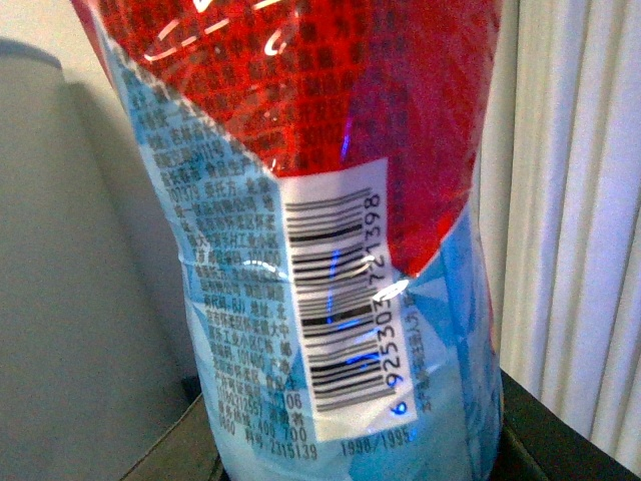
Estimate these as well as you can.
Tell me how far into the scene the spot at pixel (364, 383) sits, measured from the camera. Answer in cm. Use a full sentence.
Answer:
The spot at pixel (364, 383) has a depth from the camera of 6.0 cm.
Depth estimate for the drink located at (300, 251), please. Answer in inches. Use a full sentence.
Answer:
The drink located at (300, 251) appears at a camera distance of 2.4 in.
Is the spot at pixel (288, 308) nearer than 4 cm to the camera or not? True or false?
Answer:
False.
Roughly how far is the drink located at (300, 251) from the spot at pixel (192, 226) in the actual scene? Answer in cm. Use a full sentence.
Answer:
The real-world distance between the drink located at (300, 251) and the spot at pixel (192, 226) is approximately 2.0 cm.
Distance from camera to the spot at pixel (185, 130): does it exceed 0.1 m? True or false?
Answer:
False.
